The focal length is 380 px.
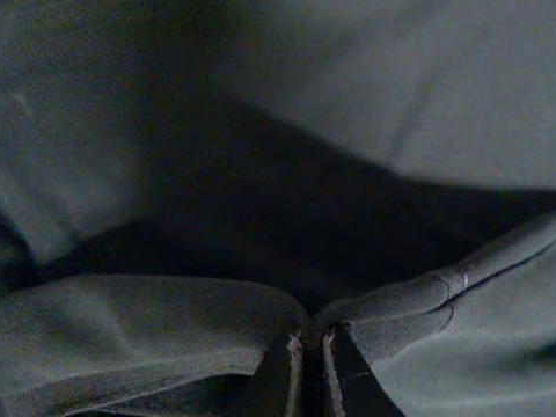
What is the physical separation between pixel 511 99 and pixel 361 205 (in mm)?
95

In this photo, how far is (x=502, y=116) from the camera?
7.16 inches

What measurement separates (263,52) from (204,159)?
0.181 feet

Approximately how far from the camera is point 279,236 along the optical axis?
0.602 feet

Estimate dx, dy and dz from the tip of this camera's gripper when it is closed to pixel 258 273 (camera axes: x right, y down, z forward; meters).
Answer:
(-0.017, -0.002, 0.089)

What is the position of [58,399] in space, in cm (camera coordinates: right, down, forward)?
(-10.0, 8.7, 18.0)

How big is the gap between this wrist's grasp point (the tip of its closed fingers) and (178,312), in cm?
9.1

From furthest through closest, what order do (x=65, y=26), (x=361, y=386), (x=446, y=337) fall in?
(x=446, y=337) → (x=65, y=26) → (x=361, y=386)

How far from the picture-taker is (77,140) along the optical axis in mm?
176

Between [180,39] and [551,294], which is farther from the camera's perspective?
[551,294]

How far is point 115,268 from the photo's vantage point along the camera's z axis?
180 mm

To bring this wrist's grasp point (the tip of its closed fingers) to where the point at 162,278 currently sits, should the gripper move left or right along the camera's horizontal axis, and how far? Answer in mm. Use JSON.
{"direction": "left", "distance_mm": 59}

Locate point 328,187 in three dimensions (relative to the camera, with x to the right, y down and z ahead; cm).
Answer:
(2.5, -1.0, 18.1)

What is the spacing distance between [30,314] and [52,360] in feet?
0.074

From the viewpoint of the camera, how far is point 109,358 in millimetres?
172

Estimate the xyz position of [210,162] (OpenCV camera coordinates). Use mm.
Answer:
(-30, -21, 174)

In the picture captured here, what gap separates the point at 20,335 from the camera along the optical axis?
0.170 meters

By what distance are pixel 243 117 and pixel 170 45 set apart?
0.143ft

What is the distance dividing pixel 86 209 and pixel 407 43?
6.65 inches

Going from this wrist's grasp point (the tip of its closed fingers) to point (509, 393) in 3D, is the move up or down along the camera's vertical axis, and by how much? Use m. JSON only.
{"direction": "down", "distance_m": 0.072}

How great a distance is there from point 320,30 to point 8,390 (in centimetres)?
21.5

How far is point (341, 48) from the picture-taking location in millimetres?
174

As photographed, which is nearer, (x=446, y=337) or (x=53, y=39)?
(x=53, y=39)

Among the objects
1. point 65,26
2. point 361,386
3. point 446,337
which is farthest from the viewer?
point 446,337

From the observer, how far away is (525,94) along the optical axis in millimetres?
182

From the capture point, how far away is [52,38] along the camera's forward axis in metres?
0.168

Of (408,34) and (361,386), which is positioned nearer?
(361,386)
